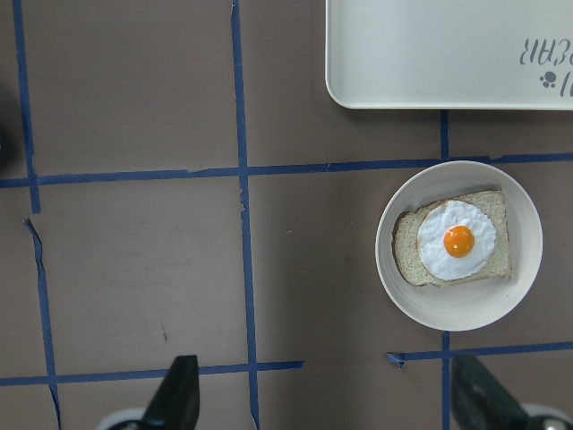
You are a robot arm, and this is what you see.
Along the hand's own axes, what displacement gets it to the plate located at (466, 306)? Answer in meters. 0.201 m to the right, 0.090 m down and 0.337 m forward
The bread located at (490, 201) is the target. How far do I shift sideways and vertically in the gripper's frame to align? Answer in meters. 0.219 m to the right and 0.039 m up
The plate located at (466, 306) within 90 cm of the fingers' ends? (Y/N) Y
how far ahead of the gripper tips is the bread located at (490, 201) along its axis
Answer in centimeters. 33.1 cm
